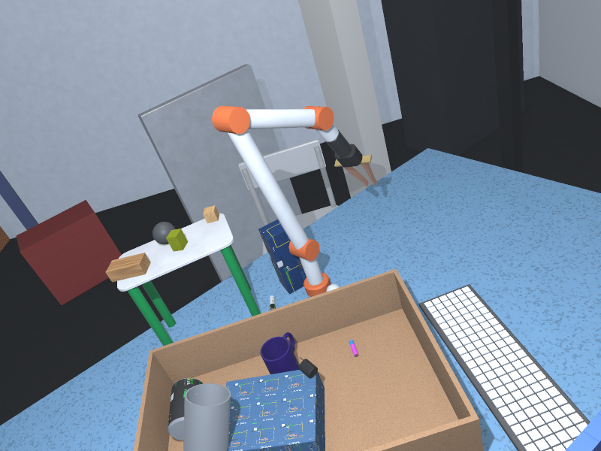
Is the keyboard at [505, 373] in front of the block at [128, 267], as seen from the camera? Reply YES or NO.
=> YES
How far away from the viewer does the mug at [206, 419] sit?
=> 81.5 centimeters
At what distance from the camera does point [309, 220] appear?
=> 248.3 centimeters
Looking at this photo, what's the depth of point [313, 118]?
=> 107.5 centimeters
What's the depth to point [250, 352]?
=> 112.9 centimeters
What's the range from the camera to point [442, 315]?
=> 106.4 centimeters
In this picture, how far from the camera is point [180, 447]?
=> 99.1 centimeters
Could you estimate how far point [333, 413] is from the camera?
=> 95.5 centimeters
